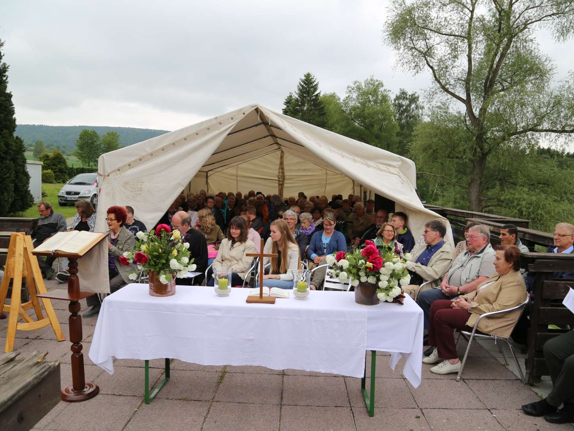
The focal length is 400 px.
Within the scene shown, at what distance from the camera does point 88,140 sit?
50988 mm

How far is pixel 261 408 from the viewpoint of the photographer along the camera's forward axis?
278cm

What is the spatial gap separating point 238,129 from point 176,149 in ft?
5.80

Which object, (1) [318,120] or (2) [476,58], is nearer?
(2) [476,58]

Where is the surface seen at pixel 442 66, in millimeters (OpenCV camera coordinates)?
(6477, -6200, 16731)

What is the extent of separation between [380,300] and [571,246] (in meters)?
2.36

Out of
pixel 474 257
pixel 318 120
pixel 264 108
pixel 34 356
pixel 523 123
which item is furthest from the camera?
pixel 318 120

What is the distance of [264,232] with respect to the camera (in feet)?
23.0

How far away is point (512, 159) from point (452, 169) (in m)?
2.56

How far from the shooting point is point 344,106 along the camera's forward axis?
3408cm

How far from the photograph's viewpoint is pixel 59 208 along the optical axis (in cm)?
1660

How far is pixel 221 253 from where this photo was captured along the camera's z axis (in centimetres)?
468

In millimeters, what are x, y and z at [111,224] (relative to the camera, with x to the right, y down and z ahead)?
(-2039, 108, 4630)

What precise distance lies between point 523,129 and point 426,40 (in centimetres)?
547

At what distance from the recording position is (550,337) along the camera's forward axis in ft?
10.3

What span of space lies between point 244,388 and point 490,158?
15583mm

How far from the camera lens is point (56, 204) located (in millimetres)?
17673

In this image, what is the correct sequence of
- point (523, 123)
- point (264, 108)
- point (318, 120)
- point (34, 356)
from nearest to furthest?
point (34, 356)
point (264, 108)
point (523, 123)
point (318, 120)

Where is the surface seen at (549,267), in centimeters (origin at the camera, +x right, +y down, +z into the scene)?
(199, 39, 306)

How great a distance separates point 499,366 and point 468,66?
1583 centimetres

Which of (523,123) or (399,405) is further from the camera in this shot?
(523,123)

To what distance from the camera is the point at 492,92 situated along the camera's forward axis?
1510 centimetres

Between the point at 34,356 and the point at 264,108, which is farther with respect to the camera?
the point at 264,108
